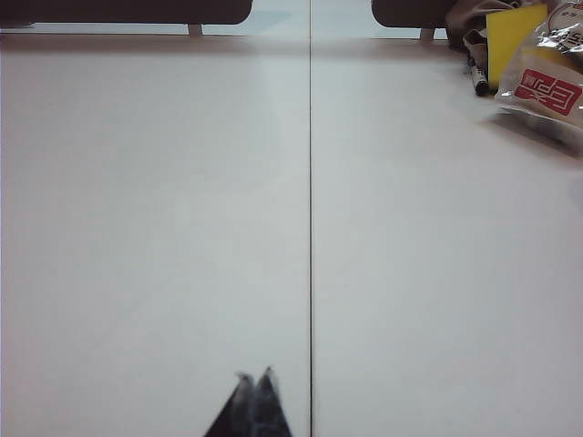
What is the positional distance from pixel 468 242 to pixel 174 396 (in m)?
0.221

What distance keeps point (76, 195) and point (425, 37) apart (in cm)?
62.5

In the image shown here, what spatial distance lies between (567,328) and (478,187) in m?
0.148

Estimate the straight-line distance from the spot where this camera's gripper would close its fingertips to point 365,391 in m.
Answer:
0.136

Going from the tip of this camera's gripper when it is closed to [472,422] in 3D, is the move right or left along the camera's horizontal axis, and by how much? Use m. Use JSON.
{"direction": "right", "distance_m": 0.094}

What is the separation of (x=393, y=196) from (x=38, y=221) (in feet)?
0.920

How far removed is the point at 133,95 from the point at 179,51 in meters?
0.179

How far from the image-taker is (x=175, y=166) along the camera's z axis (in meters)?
0.384

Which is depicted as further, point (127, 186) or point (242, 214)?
point (127, 186)

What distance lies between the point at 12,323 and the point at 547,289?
33.0 cm

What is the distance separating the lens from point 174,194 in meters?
0.348

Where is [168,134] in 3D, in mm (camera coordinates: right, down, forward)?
(-134, -87, 434)

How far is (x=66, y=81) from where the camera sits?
1.803ft

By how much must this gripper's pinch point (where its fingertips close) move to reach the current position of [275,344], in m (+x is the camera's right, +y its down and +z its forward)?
(-0.003, 0.035, 0.138)

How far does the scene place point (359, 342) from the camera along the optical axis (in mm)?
236

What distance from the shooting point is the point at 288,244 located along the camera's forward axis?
301 millimetres

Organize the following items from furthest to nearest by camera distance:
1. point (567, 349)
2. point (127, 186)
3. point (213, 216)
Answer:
point (127, 186), point (213, 216), point (567, 349)

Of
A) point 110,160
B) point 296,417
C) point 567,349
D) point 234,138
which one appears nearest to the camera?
point 296,417

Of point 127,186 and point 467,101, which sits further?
point 467,101

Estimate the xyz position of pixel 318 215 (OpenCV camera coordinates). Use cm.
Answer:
(1.7, -0.2, 32.7)

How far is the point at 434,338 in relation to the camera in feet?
0.784

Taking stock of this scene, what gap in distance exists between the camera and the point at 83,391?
0.694ft

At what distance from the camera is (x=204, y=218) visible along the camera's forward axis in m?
0.323

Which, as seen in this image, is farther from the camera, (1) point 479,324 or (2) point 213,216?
(2) point 213,216

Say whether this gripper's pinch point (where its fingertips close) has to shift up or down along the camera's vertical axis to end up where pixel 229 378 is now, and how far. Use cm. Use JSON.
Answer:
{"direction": "down", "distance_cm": 4.7}

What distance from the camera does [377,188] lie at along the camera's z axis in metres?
0.359

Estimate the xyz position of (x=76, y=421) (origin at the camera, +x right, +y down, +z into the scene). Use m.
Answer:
(-0.106, 0.098, 0.200)
